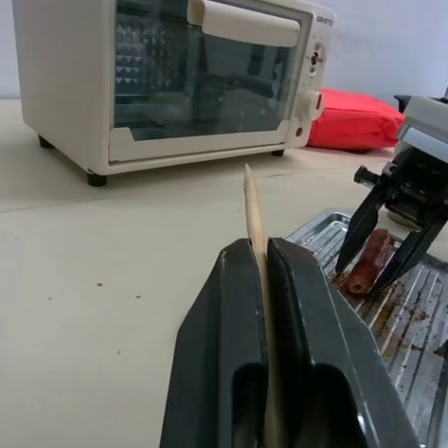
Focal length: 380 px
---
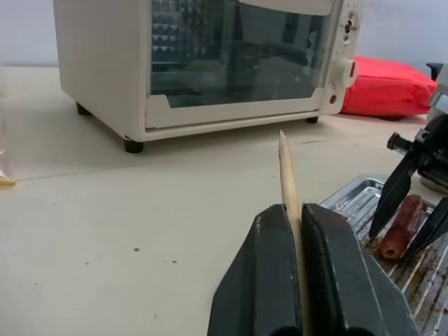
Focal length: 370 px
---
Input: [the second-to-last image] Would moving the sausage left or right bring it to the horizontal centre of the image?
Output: left
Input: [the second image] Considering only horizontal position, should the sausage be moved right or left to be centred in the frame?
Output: left
